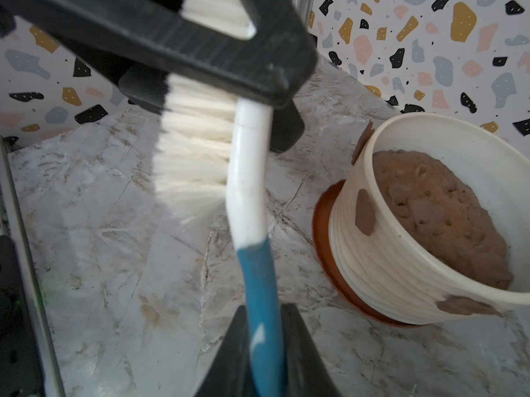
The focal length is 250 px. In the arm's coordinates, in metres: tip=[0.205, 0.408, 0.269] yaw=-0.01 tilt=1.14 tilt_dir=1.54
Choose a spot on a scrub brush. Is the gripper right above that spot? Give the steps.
Scrub brush: at (210, 155)
Where the gripper would land: (269, 316)
Error right in the image ≈ -0.019 m
Error up in the image ≈ 0.026 m
Image right, in the arm's axes = (cos(yaw), sin(yaw)) = (cos(-0.01), sin(-0.01)) = (1.000, -0.010)
Image up, in the arm's axes = (-sin(yaw), cos(yaw)) = (0.010, 1.000)
Move = error right × image right + error up × image up = -0.019 × (1.000, -0.010) + 0.026 × (0.010, 1.000) = (-0.019, 0.026) m
Target = tip + move = (0.205, 0.408) + (-0.019, 0.026) = (0.186, 0.434) m
Distance to move = √((-0.019)² + 0.026²) = 0.032 m
Lined up (within 0.02 m)? 0.032 ≥ 0.02, so no
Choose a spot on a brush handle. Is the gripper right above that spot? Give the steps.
Brush handle: at (266, 347)
Where the gripper would land: (269, 316)
Error right in the image ≈ -0.002 m
Error up in the image ≈ -0.012 m
Image right, in the arm's axes = (cos(yaw), sin(yaw)) = (cos(-0.01), sin(-0.01)) = (1.000, -0.010)
Image up, in the arm's axes = (-sin(yaw), cos(yaw)) = (0.010, 1.000)
Move = error right × image right + error up × image up = -0.002 × (1.000, -0.010) + (-0.012) × (0.010, 1.000) = (-0.002, -0.012) m
Target = tip + move = (0.205, 0.408) + (-0.002, -0.012) = (0.203, 0.396) m
Distance to move = √((-0.002)² + (-0.012)²) = 0.012 m
Lined up (within 0.02 m)? 0.012 < 0.02, so yes
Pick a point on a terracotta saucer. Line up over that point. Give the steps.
Terracotta saucer: at (322, 210)
Where the gripper would land: (269, 316)
Error right in the image ≈ 0.100 m
Error up in the image ≈ 0.190 m
Image right, in the arm's axes = (cos(yaw), sin(yaw)) = (cos(-0.01), sin(-0.01)) = (1.000, -0.010)
Image up, in the arm's axes = (-sin(yaw), cos(yaw)) = (0.010, 1.000)
Move = error right × image right + error up × image up = 0.100 × (1.000, -0.010) + 0.190 × (0.010, 1.000) = (0.102, 0.189) m
Target = tip + move = (0.205, 0.408) + (0.102, 0.189) = (0.307, 0.597) m
Distance to move = √(0.102² + 0.189²) = 0.215 m
Already lined up (within 0.02 m)? 0.215 ≥ 0.02, so no
